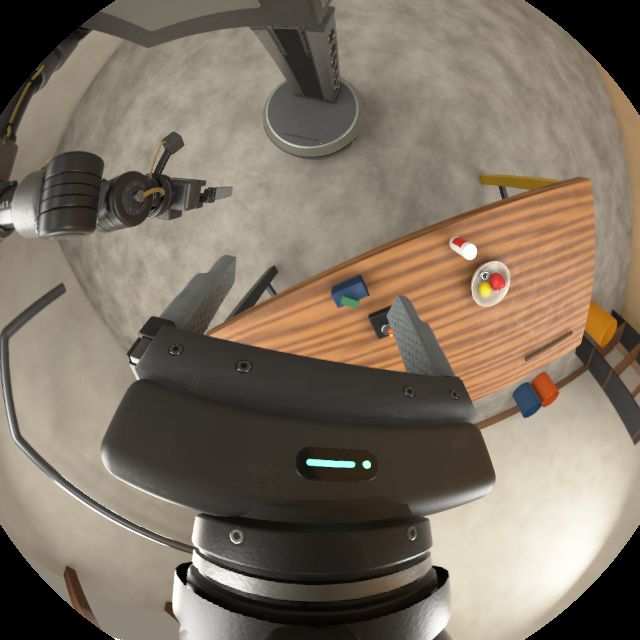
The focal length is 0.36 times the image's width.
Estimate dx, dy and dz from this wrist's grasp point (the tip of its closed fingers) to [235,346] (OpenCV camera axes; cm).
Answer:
(-2.2, 3.0, -8.8)

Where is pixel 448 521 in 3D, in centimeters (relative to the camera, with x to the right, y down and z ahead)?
(149.5, 234.4, 161.6)

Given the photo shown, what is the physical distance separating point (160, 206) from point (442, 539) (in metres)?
3.342

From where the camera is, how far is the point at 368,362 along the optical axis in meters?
0.851

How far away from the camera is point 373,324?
2.368 ft

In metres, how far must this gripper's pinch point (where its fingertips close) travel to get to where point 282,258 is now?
1.471

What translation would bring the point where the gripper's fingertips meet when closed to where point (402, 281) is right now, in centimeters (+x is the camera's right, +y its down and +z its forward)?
(25.5, -9.6, 51.2)

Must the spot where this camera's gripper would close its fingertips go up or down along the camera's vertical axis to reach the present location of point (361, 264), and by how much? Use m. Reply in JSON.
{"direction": "up", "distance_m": 0.141}

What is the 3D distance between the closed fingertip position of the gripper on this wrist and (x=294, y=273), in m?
1.486

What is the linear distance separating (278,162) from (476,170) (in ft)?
4.268

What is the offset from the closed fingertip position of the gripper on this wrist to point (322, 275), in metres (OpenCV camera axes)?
(0.010, -0.119, 0.565)

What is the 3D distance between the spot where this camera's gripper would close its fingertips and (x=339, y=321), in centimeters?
61.8

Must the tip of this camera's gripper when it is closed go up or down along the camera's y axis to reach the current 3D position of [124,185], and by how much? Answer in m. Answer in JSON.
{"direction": "up", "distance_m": 0.128}

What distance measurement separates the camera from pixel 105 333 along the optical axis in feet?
7.020

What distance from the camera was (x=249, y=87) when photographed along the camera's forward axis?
0.877 m

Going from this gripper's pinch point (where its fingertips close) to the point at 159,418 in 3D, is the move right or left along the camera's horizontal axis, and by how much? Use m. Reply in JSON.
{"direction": "left", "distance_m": 0.033}

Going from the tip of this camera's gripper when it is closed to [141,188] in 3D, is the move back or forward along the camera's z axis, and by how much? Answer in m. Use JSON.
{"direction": "forward", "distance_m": 0.031}

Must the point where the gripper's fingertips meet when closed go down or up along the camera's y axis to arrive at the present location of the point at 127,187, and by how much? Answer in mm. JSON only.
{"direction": "up", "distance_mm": 127}

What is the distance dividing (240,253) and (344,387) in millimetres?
1669

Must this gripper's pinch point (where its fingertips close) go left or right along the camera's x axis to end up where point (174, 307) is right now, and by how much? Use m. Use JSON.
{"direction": "left", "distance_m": 0.061}
